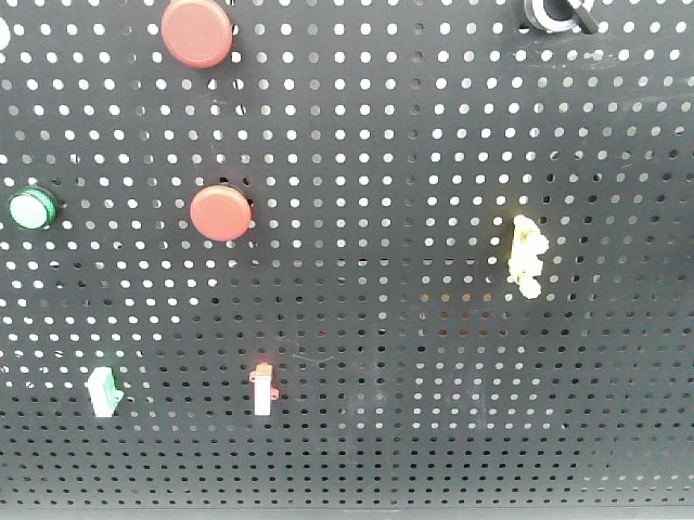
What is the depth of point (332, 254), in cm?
38.7
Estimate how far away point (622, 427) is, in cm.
46.0
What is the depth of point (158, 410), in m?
0.450
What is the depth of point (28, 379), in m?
0.434
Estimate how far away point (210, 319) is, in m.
0.407
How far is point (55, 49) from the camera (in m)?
0.322
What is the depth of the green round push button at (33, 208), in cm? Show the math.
Real size: about 2.9 cm
Endpoints: (10, 208), (56, 208)
Apparent size = 56 - 10 = 46 px
Focal length: about 530 px
Distance = focal length * real size / apparent size = 530 * 2.9 / 46 = 33.4 cm
